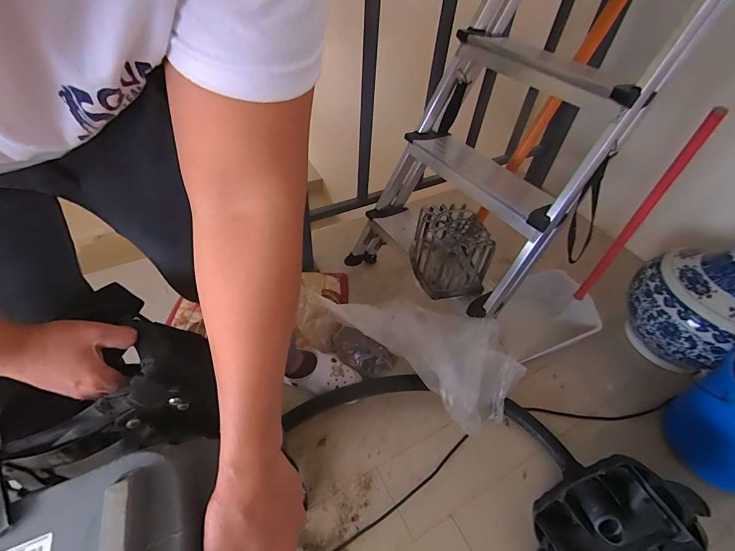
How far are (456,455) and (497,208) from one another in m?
0.552

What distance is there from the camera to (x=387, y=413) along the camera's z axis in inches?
32.98

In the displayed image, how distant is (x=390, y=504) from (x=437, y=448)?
6.04 inches

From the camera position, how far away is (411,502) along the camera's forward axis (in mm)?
730

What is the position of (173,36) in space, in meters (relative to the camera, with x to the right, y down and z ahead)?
(-0.089, -0.110, 0.162)

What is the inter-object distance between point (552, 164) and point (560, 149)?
8.9 centimetres

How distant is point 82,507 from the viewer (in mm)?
275

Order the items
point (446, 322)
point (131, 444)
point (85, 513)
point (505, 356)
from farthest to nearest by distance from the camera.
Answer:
point (446, 322) > point (505, 356) > point (131, 444) > point (85, 513)

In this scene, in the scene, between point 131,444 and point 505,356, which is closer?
point 131,444

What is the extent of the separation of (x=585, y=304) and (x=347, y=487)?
2.479 ft

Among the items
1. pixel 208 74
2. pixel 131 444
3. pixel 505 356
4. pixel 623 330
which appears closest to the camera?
pixel 208 74

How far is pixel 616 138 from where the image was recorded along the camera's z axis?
59.5 centimetres

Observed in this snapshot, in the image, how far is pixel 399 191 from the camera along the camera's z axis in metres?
1.019

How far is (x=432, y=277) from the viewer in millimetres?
850

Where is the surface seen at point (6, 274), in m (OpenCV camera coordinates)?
(-0.382, -0.001, 0.371)

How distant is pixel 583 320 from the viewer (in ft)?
3.097

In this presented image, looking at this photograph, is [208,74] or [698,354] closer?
[208,74]

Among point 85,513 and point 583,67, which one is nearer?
point 85,513

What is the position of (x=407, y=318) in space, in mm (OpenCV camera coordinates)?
(93, 98, 804)

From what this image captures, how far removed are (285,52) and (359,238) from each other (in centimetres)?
90.2

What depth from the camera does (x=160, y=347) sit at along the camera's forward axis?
377 millimetres

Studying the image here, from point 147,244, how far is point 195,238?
0.308 m

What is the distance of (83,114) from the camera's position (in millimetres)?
182
